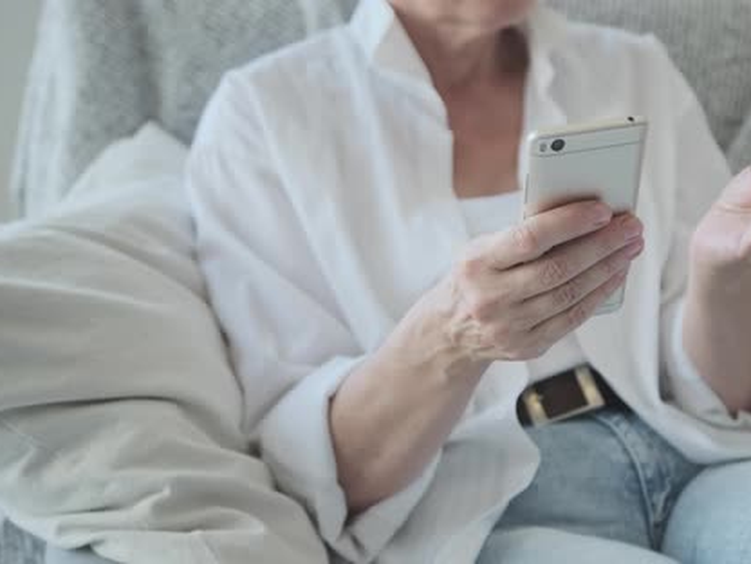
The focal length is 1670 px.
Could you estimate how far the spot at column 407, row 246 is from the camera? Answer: approx. 1.38 metres
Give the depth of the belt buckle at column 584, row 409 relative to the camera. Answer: approx. 1.40 metres
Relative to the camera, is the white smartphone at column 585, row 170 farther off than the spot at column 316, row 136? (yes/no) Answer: no
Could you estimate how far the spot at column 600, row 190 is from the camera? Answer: approx. 1.13 metres
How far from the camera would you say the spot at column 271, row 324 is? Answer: approx. 1.35 metres
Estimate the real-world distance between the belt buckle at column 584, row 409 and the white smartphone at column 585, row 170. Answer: approx. 0.33 metres
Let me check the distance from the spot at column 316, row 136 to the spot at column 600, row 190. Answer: approx. 0.35 metres
